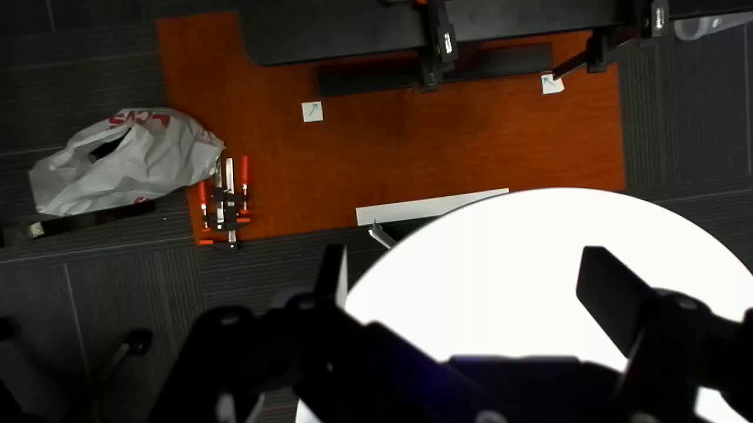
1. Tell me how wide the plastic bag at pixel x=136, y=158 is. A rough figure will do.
approximately 21 cm
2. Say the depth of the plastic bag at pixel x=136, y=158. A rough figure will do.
approximately 90 cm
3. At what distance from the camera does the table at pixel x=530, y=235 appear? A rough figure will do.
approximately 48 cm
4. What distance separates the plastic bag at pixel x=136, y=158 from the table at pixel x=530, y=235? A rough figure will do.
approximately 80 cm
